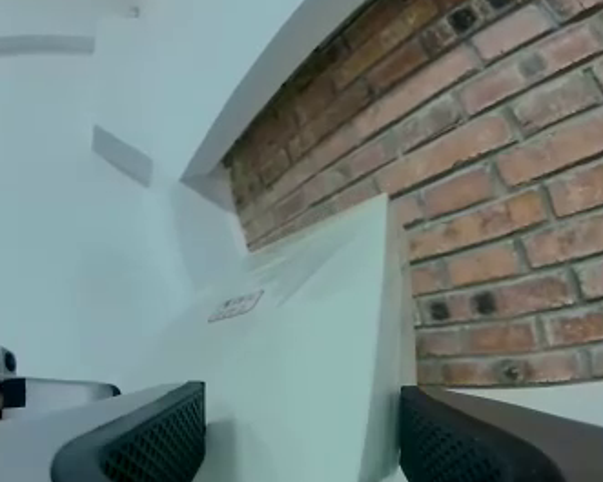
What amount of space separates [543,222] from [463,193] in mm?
119

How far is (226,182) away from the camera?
84.4 centimetres

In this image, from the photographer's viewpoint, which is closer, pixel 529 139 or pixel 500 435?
pixel 500 435

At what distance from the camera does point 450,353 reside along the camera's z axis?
1.344ft

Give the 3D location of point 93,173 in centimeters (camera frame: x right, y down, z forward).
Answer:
(-63.2, -20.7, 71.5)

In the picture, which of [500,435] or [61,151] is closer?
[500,435]

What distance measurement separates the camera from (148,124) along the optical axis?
78.5 cm

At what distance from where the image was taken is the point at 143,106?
0.794 meters

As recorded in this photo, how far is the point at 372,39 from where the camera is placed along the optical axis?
421 mm

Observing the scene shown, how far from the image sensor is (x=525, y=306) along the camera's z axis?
1.042ft

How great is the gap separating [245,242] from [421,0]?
723 millimetres

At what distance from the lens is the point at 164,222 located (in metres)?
0.745

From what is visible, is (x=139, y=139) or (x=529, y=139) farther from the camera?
(x=139, y=139)

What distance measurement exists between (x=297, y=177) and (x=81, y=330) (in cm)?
67.0

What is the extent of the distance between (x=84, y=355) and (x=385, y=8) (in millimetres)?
993

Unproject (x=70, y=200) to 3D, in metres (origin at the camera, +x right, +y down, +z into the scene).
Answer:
(-0.665, -0.118, 0.655)

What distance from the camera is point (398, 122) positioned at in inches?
16.74

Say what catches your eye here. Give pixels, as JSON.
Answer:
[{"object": "sheet", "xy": [290, 350]}]
